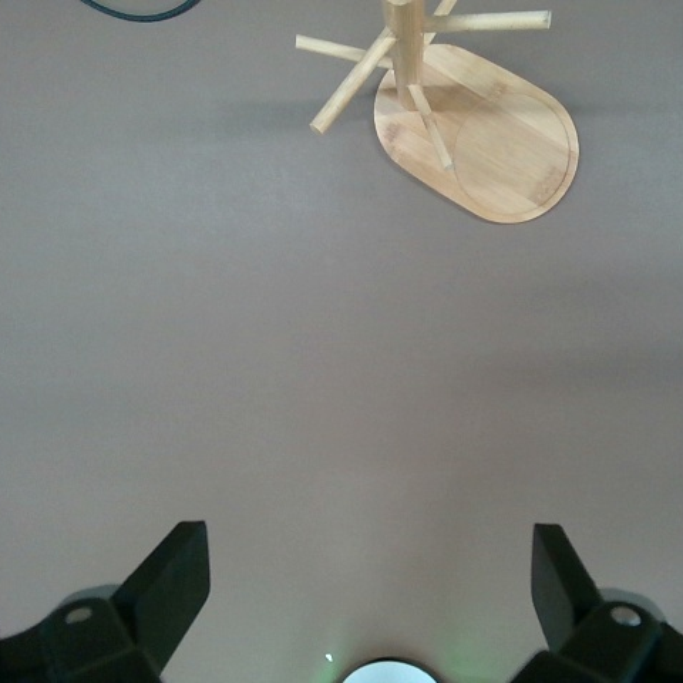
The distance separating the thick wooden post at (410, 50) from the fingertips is 32.6 centimeters.
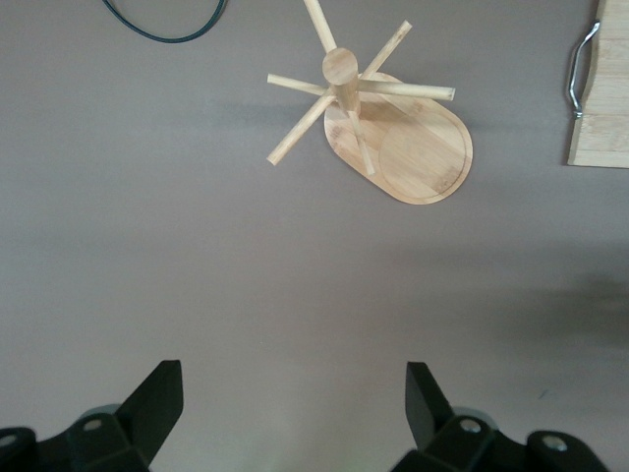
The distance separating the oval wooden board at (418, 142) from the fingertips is 44.2 centimeters.
